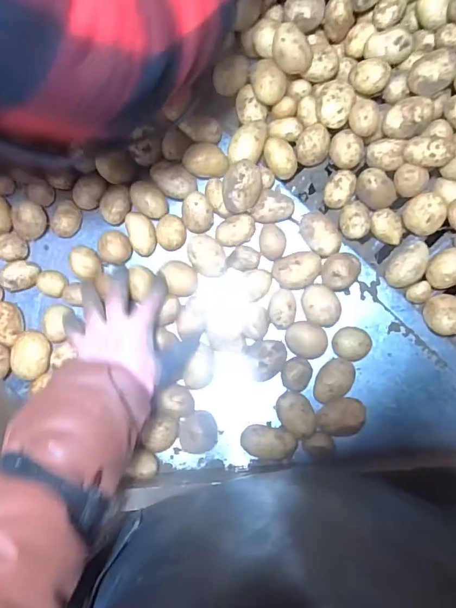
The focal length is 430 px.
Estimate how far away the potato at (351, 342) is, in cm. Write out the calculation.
Endpoints: (331, 344), (372, 344)
Physical size ≈ 4.9 cm
Size in the image = 372 - 331 = 41 px
Depth = focal length · physical size / size in the image = 430 · 4.9 / 41 = 51.4 cm
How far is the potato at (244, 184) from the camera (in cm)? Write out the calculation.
Endpoints: (242, 160), (242, 213)
Physical size ≈ 6.3 cm
Size in the image = 213 - 160 = 53 px
Depth = focal length · physical size / size in the image = 430 · 6.3 / 53 = 51.1 cm
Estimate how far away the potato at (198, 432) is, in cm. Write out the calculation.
Endpoints: (198, 410), (198, 454)
Physical size ≈ 5.3 cm
Size in the image = 454 - 410 = 44 px
Depth = focal length · physical size / size in the image = 430 · 5.3 / 44 = 51.8 cm
